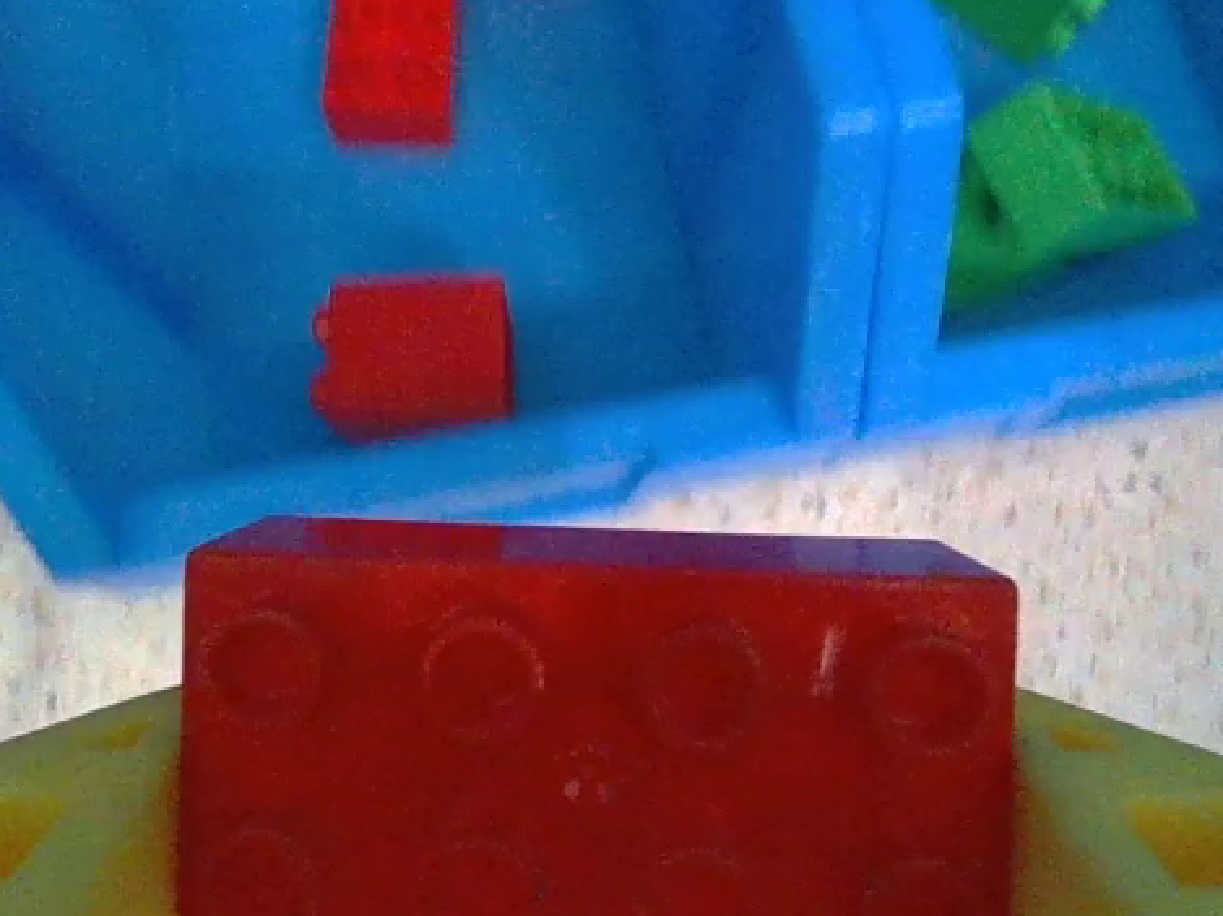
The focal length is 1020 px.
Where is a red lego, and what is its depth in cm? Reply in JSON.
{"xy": [480, 742], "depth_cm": 7.6}
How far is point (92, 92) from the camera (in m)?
0.22
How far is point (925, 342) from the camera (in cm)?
18.1
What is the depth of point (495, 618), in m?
0.08
